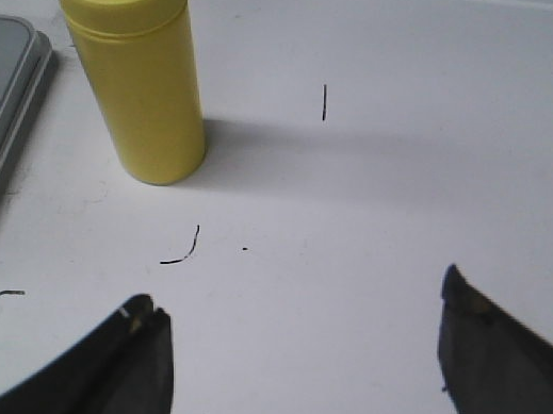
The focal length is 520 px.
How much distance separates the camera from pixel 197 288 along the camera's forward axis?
34.6 centimetres

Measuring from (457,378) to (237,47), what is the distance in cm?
39.1

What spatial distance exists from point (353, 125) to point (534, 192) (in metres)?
0.15

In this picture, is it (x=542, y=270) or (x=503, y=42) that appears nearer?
(x=542, y=270)

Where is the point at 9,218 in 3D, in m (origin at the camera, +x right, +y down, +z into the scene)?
(-0.180, 0.008, 0.364)

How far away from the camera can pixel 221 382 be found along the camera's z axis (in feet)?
1.05

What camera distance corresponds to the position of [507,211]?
384 millimetres

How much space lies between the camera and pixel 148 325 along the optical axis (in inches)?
4.04

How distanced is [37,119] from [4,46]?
0.06m

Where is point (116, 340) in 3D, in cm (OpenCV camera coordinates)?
(-2.7, 2.3, 9.2)

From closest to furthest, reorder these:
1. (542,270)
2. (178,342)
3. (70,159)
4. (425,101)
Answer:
(178,342) → (542,270) → (70,159) → (425,101)

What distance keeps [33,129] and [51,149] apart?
0.03 m

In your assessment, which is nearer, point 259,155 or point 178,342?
point 178,342

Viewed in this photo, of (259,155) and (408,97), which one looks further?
(408,97)

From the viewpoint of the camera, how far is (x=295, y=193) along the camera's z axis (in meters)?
0.38

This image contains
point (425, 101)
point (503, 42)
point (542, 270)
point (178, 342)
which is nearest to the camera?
point (178, 342)

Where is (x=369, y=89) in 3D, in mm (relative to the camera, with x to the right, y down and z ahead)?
(78, -98, 434)

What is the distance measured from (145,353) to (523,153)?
1.261 ft

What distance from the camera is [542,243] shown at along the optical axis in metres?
0.37

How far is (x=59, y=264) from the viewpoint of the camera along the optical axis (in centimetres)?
35.0

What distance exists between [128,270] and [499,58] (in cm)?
35.9

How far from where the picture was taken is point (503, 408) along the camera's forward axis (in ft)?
0.28

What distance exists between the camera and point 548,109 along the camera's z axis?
0.43m
